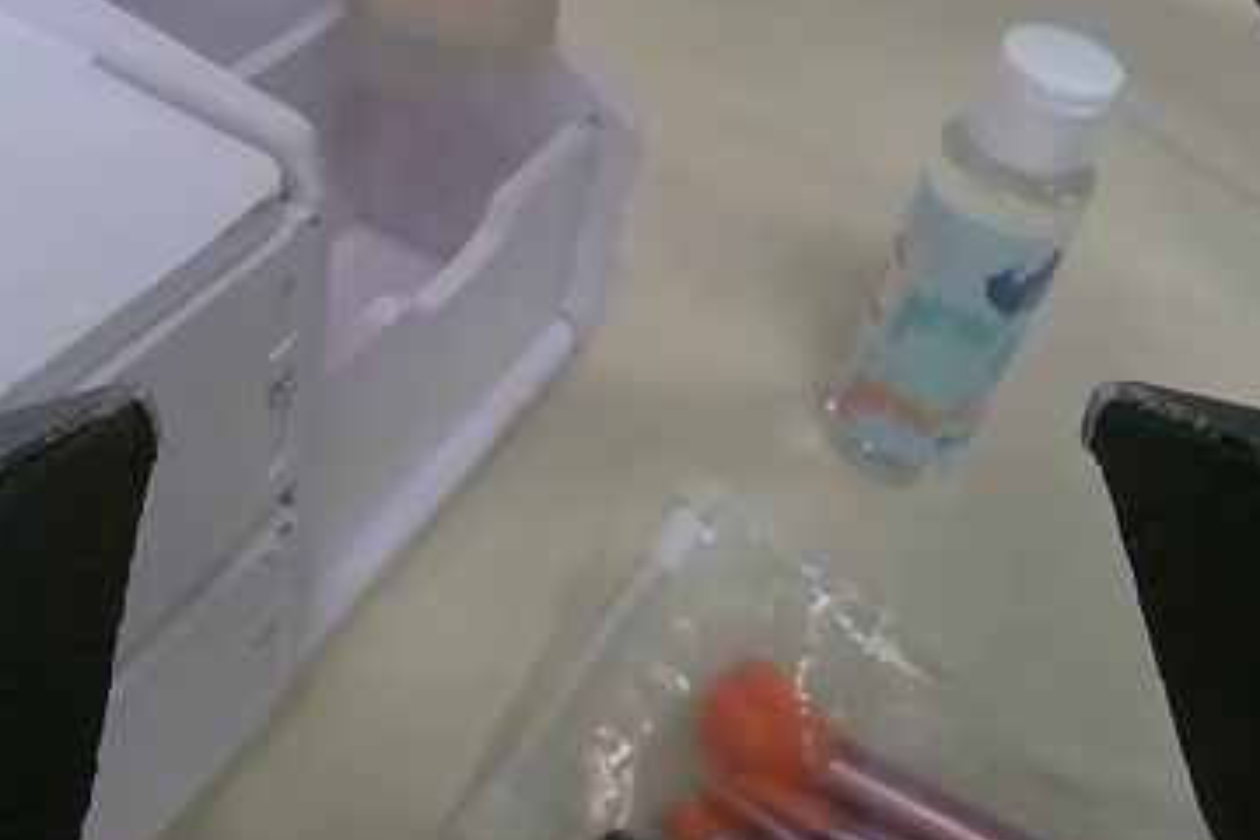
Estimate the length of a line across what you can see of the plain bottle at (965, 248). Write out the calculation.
Physical size ≈ 2.9 cm
Edges: (909, 222), (1048, 288)
Size in pixels = √((1048 - 909)² + (288 - 222)²) = 154 px
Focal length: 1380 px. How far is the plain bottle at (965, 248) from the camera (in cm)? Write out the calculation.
Depth = focal length × physical size / size in pixels = 1380 × 2.9 / 154 = 26.0 cm
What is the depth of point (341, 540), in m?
0.242
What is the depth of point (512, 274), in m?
0.263
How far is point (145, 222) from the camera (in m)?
0.154
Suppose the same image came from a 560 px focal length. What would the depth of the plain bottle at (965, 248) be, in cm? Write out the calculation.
Depth = focal length × physical size / size in pixels = 560 × 2.9 / 154 = 10.5 cm
